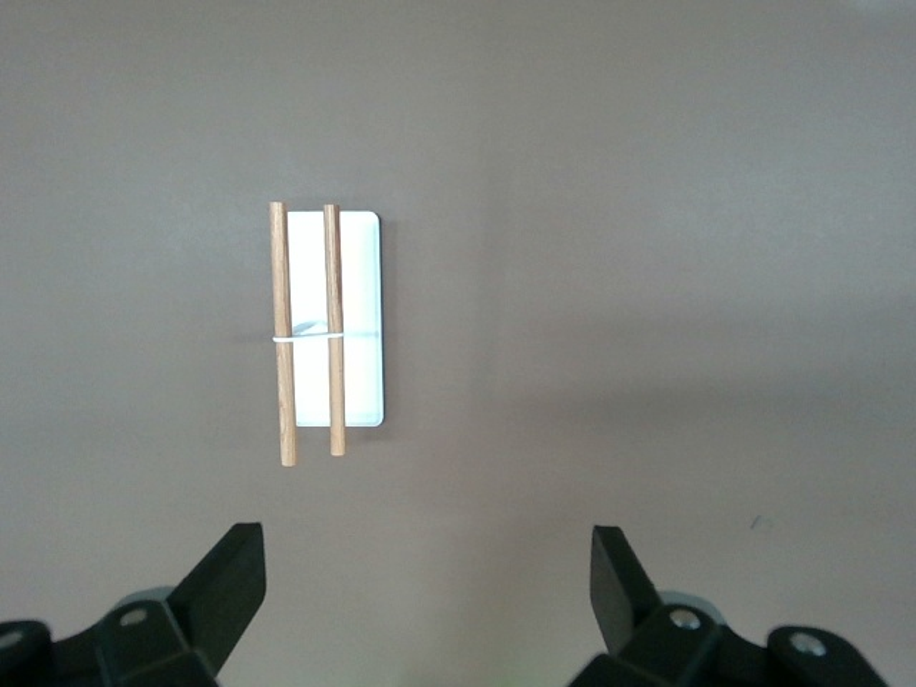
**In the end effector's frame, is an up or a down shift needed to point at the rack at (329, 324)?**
up

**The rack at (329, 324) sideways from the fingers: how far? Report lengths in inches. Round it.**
left by 5 in

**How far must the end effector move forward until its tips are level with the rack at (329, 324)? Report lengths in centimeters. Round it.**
38 cm

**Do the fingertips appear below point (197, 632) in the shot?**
no

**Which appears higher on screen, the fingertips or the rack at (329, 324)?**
the rack at (329, 324)

